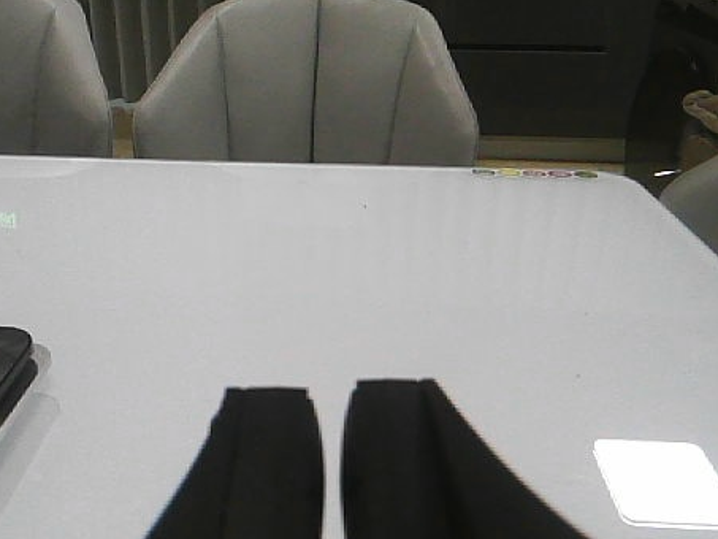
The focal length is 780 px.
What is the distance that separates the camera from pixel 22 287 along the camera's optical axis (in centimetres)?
58.0

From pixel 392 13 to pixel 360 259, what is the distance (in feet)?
1.923

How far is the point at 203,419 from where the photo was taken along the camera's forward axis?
1.453ft

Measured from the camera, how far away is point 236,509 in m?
0.088

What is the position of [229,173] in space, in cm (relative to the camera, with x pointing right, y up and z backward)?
(-14.2, 10.5, -84.0)

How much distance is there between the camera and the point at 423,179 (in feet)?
2.753

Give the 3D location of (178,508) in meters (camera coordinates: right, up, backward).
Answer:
(-0.020, -0.027, -0.089)

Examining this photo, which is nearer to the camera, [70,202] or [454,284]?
[454,284]

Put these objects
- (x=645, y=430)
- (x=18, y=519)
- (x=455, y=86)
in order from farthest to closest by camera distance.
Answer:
1. (x=455, y=86)
2. (x=645, y=430)
3. (x=18, y=519)

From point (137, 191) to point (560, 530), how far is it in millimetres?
747

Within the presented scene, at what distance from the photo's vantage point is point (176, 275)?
24.03 inches

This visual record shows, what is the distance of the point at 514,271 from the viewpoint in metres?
0.643

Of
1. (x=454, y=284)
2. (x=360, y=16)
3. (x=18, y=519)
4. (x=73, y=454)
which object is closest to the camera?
(x=18, y=519)

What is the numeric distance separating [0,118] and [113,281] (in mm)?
665

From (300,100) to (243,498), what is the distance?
1.098m

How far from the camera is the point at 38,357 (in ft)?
1.507

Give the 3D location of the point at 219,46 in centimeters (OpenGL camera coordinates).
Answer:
(-20.3, 32.4, -111.1)

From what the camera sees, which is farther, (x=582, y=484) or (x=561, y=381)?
(x=561, y=381)

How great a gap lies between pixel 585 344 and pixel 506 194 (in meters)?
0.299

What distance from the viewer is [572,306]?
0.592 metres

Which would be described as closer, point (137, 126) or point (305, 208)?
point (305, 208)

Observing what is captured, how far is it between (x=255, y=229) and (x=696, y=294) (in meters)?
0.364

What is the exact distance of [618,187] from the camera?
84.1 centimetres
